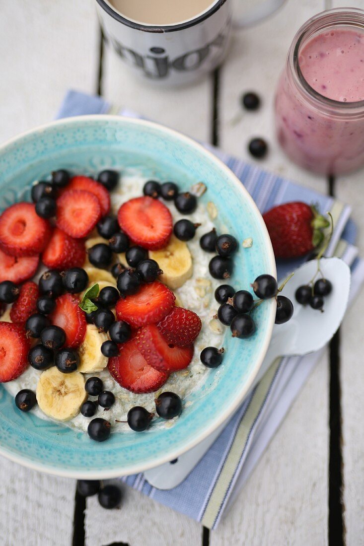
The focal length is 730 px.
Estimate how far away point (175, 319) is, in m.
0.437
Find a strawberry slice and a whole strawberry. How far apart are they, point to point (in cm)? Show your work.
Strawberry slice: pixel (135, 370), depth: about 44.4 cm
Whole strawberry: pixel (294, 229), depth: about 47.8 cm
Offset in the image plane: about 13.5 cm
Depth offset = 47.8 - 44.4 = 3.4 cm
Straight-line distance = sqrt(offset in the image plane^2 + depth offset^2) = sqrt(13.5^2 + 3.4^2) = 13.9 cm
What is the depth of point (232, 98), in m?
0.541
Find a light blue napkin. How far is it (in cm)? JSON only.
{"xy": [280, 375], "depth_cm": 49.1}
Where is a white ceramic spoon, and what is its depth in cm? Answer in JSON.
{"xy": [280, 344], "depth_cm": 48.5}
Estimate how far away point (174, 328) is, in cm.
43.7
